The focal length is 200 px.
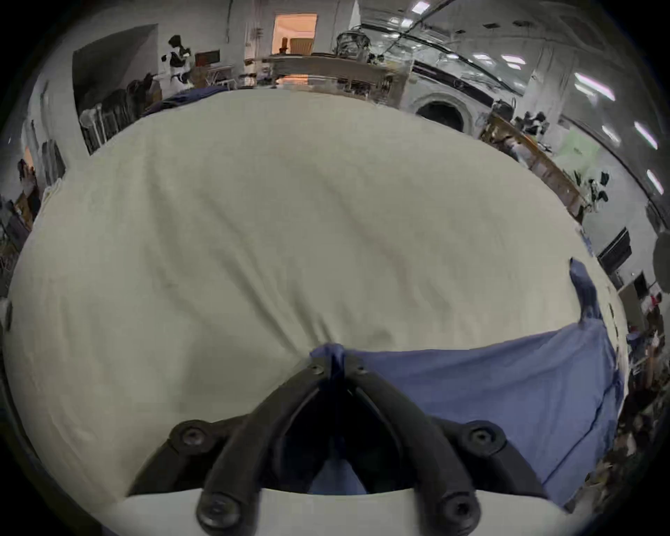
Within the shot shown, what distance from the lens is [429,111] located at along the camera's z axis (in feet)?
2.933
